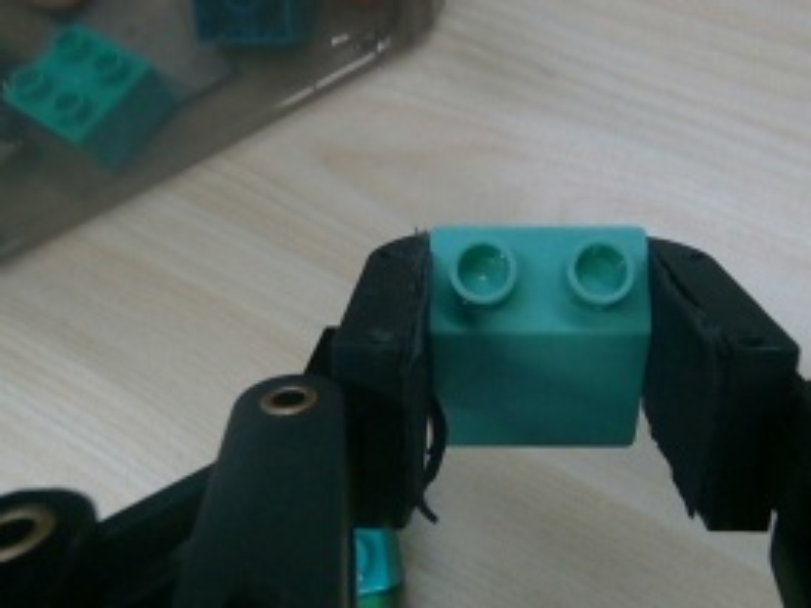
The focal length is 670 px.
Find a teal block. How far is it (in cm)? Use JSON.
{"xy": [539, 299], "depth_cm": 9.3}
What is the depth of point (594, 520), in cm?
16.3
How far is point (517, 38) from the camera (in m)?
0.221
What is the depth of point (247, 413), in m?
0.068
